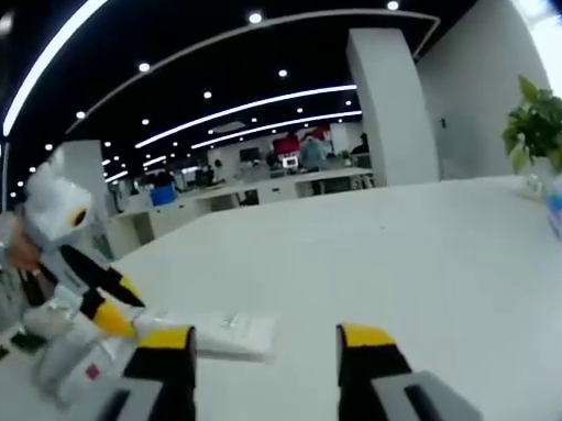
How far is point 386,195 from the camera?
0.797 meters

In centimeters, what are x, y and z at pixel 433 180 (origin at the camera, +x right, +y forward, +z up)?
(183.6, 231.1, 38.4)

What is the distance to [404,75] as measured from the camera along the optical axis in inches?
82.72

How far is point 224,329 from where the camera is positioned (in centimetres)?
21.7

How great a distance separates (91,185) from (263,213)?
170.10 inches

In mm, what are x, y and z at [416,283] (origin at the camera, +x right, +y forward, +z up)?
(170, 241, -87)

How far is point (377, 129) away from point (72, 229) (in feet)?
9.111

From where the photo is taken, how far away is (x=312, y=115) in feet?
15.936

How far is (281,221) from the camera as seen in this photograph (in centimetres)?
68.8

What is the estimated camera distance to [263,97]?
4479 mm

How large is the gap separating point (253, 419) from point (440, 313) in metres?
0.198

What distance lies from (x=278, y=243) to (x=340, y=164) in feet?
11.179

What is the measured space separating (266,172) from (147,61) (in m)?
2.510

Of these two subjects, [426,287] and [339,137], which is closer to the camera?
[426,287]

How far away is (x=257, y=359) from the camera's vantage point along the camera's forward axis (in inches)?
6.90

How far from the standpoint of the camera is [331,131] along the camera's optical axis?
493.0 cm

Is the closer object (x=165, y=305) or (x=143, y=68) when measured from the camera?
(x=165, y=305)

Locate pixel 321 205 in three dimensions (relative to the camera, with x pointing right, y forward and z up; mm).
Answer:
(147, 824, 21)

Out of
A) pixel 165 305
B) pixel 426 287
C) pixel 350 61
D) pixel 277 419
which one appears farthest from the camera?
pixel 350 61

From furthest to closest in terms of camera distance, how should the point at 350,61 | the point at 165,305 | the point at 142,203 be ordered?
the point at 142,203, the point at 350,61, the point at 165,305

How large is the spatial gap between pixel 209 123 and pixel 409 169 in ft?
14.131

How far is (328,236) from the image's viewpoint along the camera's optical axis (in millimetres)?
476

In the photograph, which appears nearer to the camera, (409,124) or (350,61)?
(409,124)
